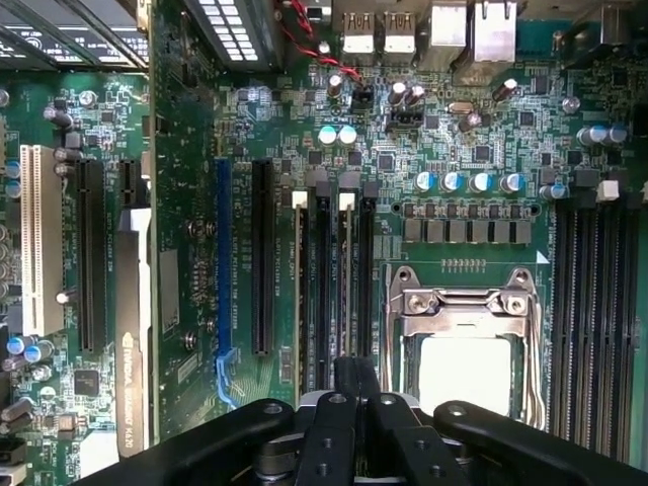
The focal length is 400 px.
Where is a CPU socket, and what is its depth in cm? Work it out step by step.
Pixel: (461, 345)
Endpoints: (384, 346), (540, 348)
Size in pixels = √((540 - 384)² + (348 - 346)²) = 156 px
True size ≈ 7.4 cm
Depth = focal length · true size / size in pixels = 400 · 7.4 / 156 = 19.0 cm
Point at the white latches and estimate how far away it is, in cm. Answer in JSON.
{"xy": [301, 198], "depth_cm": 17.1}
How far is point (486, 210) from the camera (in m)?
0.189
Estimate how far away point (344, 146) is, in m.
0.187
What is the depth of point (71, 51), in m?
0.170
